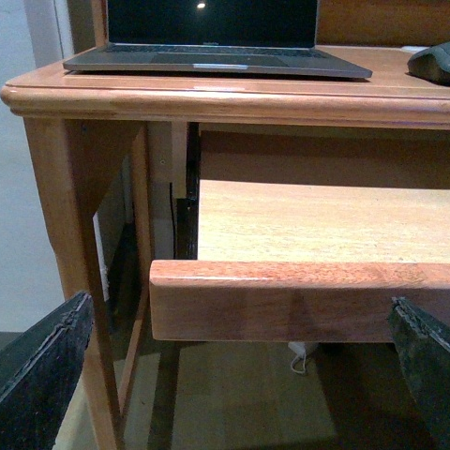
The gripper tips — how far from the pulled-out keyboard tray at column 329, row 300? 12.0cm
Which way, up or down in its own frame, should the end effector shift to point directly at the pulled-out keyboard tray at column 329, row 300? Down
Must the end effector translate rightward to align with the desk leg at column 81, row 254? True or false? False
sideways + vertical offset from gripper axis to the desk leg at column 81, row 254 Left 14.4cm, down 15.4cm
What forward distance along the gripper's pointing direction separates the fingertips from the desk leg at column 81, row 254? 25.9cm
